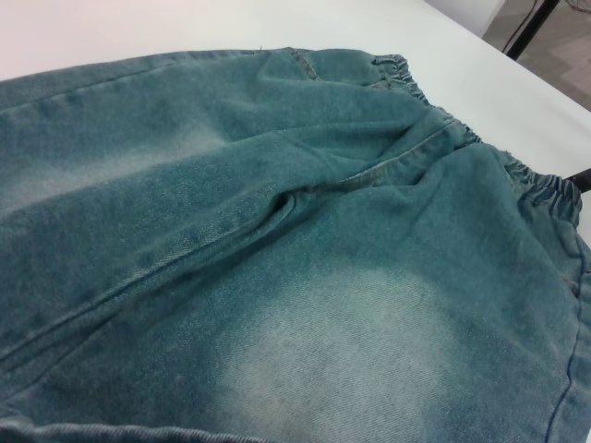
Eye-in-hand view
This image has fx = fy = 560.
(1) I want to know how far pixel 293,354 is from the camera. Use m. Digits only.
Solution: 0.263
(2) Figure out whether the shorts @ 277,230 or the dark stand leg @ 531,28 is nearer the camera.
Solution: shorts
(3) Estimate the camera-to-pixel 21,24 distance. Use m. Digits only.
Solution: 0.389
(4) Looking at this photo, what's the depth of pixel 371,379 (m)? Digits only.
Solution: 0.270
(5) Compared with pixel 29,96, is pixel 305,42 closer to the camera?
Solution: no
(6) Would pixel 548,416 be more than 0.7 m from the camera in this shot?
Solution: no
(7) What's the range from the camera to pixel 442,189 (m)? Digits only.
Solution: 0.407
